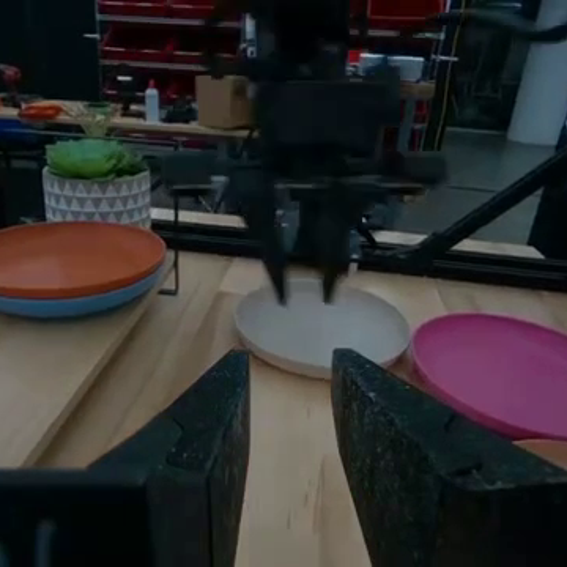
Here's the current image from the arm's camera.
Say how far the tool tip is from the light blue plate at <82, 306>. Use cm. Roughly is fine. Say it as you would aloud.
thirty-seven centimetres
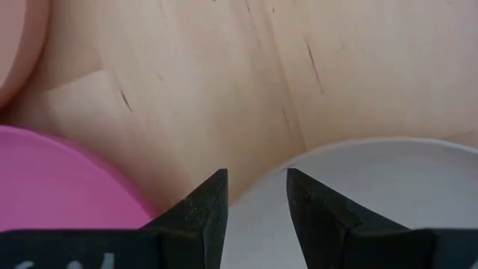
Say how far the tool tip is from the pink plate at <63, 191>. Use cm. Roughly is fine. Say it as you would aloud.
thirteen centimetres
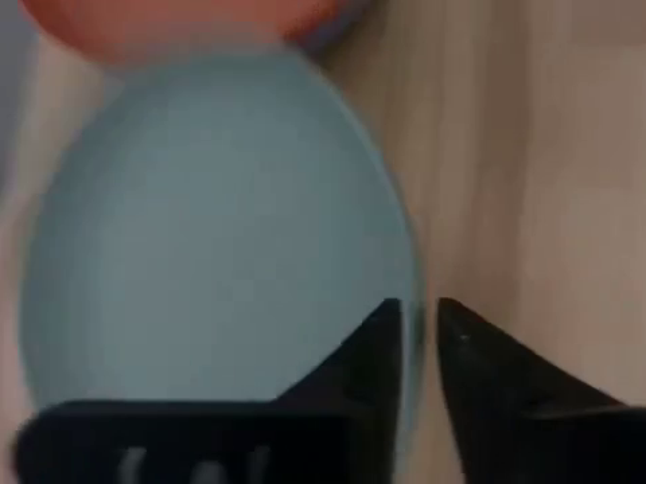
Say how far the tool tip is from the light blue plate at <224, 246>. Use cm. Roughly is fine. Say it as you would aloud.
ten centimetres
